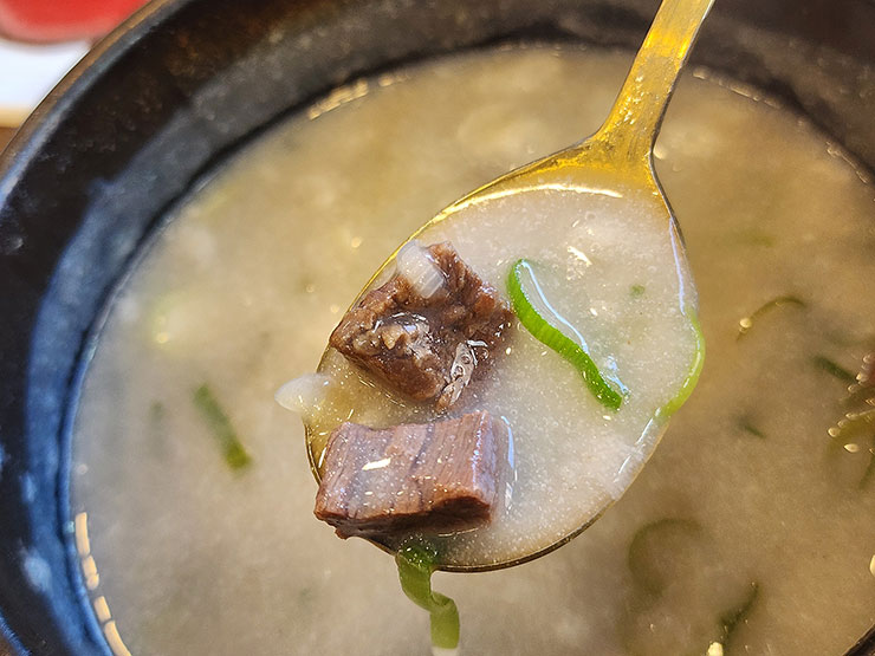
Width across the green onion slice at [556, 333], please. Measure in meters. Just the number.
0.004
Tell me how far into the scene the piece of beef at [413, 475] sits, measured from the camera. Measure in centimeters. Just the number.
16.0
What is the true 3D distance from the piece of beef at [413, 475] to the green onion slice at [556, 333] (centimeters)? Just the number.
2.9
